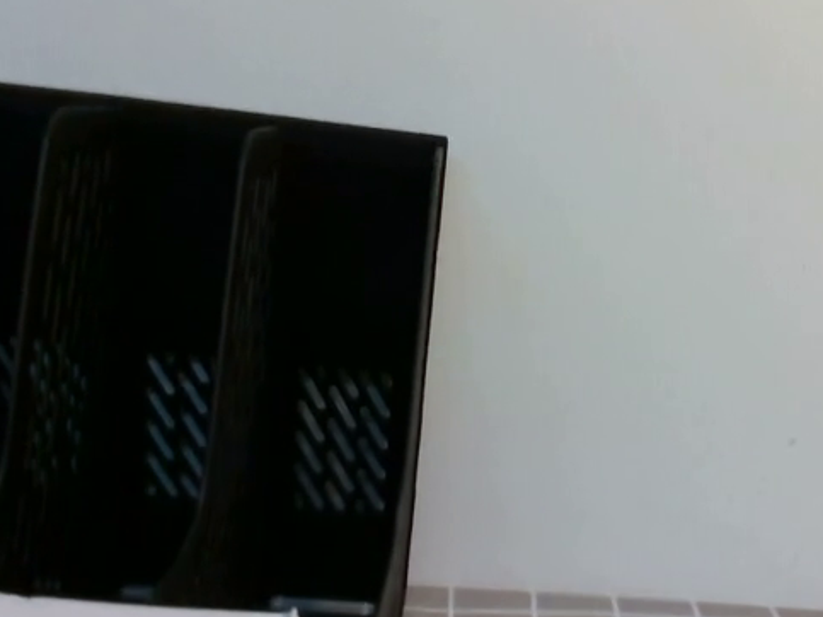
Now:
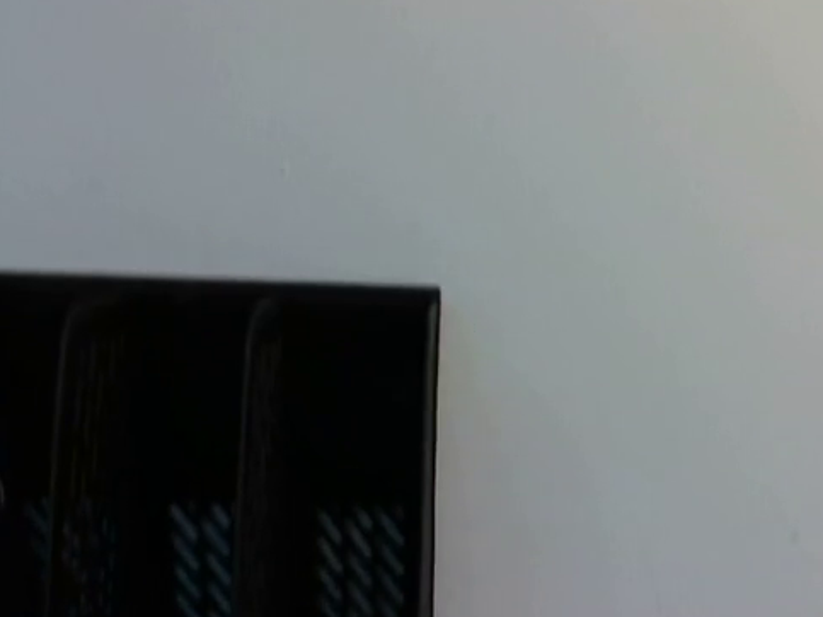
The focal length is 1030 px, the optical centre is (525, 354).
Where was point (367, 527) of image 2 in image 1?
[352, 396]
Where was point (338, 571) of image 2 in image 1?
[318, 441]
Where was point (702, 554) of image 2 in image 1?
[698, 456]
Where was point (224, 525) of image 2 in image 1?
[202, 382]
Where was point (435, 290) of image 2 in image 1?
[442, 140]
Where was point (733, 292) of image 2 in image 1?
[755, 179]
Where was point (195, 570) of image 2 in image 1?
[169, 428]
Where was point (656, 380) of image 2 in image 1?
[666, 268]
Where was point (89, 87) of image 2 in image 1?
out of view
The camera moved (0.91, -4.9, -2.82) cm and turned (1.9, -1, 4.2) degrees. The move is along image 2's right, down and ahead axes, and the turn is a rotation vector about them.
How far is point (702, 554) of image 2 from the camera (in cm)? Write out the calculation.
Match in image 1: (698, 456)
Lens distortion: small
Without the rotation = (698, 456) rotated by (-1.9, 1, -4.2) degrees = (726, 477)
Parallax in y = 477 - 554 = -77 px
Pixels from centre = 477 - 354 = 123 px
Depth = (focal length × move down - pixels from centre × move ahead) / parallax = (1030 × (-4.9) - 123 × (-2.82)) / (-77) = (-5047 - (-346.86)) / (-77) = -4700.14 / (-77) = 61.0 cm
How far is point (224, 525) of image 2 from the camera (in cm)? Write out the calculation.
Match in image 1: (202, 382)
Lens distortion: small
Without the rotation = (202, 382) rotated by (-1.9, 1, -4.2) degrees = (225, 439)
Parallax in y = 439 - 525 = -86 px
Pixels from centre = 439 - 354 = 85 px
Depth = (focal length × move down - pixels from centre × move ahead) / parallax = (1030 × (-4.9) - 85 × (-2.82)) / (-86) = (-5047 - (-239.7)) / (-86) = -4807.3 / (-86) = 55.9 cm
